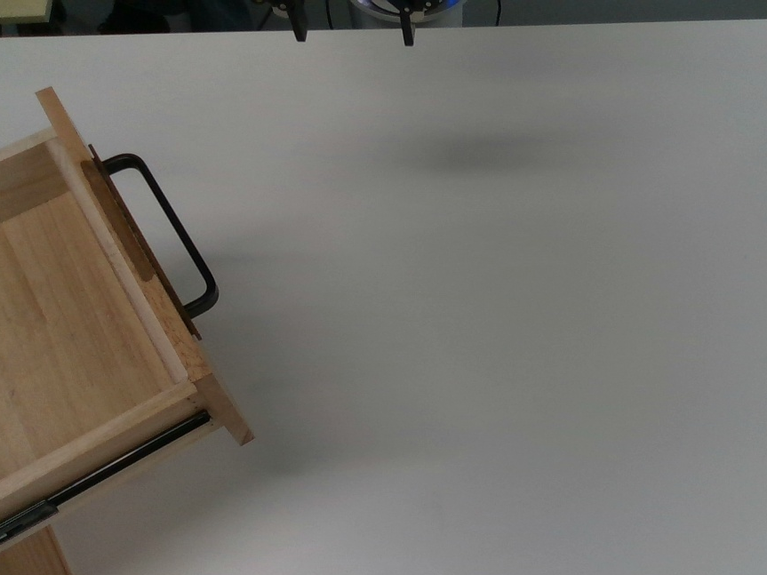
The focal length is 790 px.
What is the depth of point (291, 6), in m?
0.643
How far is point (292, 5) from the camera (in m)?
0.643
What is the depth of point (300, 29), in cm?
66.4
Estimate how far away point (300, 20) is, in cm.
66.2
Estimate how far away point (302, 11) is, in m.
0.664
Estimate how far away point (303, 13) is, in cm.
66.8
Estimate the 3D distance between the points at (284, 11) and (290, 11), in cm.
0.8
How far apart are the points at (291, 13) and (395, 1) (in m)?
0.091
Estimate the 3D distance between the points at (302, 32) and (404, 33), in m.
0.088
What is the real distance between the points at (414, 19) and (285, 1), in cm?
10.3
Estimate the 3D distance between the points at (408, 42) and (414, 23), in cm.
1.9
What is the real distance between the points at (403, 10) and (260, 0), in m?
0.115
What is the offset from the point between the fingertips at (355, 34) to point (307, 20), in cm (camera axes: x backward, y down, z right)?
0.0, -1.1, -4.2
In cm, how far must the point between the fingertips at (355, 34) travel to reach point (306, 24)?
4.4
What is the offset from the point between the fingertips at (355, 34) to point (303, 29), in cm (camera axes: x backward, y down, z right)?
0.6, -0.2, -4.4
